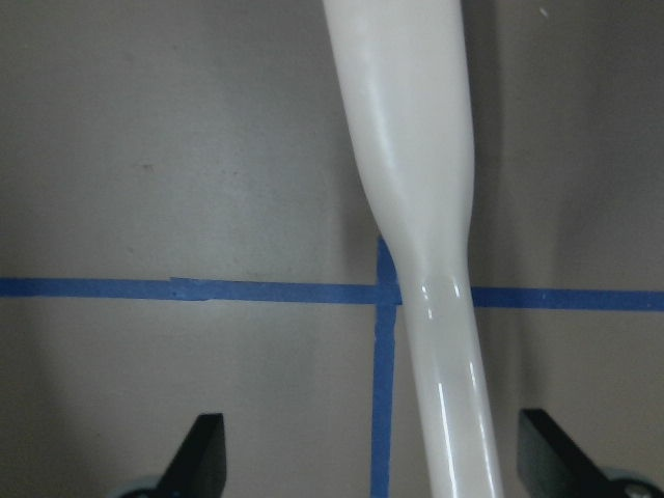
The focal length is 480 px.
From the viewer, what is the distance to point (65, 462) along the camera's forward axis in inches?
11.37

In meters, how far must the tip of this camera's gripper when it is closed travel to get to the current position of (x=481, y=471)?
0.069

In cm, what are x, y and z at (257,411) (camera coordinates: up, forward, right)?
(-9.4, 27.1, -4.5)

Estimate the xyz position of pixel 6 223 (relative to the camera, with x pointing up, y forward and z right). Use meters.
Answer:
(0.012, 0.249, -0.173)

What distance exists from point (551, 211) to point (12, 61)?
0.867 ft

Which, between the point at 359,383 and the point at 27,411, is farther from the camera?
the point at 27,411

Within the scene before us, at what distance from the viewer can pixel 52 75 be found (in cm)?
22.6

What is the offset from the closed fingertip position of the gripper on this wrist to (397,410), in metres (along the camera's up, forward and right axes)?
(-0.030, 0.103, 0.022)

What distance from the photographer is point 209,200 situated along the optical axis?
23.8 centimetres

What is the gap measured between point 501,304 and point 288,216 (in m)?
0.116

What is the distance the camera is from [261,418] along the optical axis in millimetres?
272

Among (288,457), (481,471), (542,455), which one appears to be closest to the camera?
(542,455)

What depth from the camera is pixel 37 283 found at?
0.256m

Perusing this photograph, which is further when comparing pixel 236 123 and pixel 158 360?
pixel 158 360

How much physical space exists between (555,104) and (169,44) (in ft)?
0.576

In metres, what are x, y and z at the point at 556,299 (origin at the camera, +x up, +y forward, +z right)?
(-0.027, 0.239, 0.109)

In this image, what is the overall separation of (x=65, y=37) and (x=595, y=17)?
23.5 cm

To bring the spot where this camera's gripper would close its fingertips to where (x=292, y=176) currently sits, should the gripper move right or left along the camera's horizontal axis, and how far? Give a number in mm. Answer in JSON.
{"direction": "left", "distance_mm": 33}

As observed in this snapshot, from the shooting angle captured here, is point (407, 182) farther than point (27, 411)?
No

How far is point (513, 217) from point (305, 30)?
0.421 ft

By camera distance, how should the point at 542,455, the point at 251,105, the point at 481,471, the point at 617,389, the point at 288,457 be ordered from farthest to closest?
the point at 288,457 → the point at 617,389 → the point at 251,105 → the point at 481,471 → the point at 542,455

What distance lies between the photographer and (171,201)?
0.788 ft

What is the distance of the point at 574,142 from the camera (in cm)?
21.7

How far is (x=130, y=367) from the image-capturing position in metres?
0.268

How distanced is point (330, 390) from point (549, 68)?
0.192 metres

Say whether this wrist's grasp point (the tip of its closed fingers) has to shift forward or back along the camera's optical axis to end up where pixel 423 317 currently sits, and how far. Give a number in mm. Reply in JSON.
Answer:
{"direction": "forward", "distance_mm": 29}

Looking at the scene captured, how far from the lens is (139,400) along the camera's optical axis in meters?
0.274
